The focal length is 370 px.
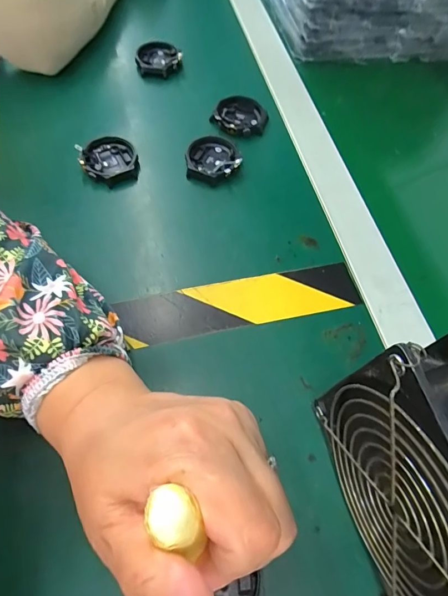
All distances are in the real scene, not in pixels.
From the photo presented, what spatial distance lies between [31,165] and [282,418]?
0.42 metres

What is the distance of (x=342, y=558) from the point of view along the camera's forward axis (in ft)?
0.71

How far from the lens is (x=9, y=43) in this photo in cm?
40.5

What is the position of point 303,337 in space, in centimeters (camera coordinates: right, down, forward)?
(5.9, 2.9, 27.2)

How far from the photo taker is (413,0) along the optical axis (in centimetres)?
40.8

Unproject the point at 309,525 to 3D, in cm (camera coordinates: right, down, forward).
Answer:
(5.0, 13.4, 21.9)

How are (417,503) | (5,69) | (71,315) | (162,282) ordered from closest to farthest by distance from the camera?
1. (417,503)
2. (71,315)
3. (162,282)
4. (5,69)

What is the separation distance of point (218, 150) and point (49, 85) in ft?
0.67

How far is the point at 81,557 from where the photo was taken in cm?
20.3

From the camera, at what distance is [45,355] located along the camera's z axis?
0.18 metres

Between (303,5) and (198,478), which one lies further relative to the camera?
(303,5)

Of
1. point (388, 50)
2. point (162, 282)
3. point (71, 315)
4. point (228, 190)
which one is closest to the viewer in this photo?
point (71, 315)

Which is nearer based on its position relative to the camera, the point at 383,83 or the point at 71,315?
the point at 71,315

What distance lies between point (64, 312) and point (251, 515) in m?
0.13

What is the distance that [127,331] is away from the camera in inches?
10.40

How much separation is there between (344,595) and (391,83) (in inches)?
22.11

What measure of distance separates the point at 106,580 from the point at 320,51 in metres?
0.54

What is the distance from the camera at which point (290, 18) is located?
0.44 metres

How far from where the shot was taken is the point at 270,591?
0.701 ft

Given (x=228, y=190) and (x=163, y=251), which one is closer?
(x=163, y=251)

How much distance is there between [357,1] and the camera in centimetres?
41.3

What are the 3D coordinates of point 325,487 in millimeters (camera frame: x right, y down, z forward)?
(62, 116, 228)

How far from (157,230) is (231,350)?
120 mm
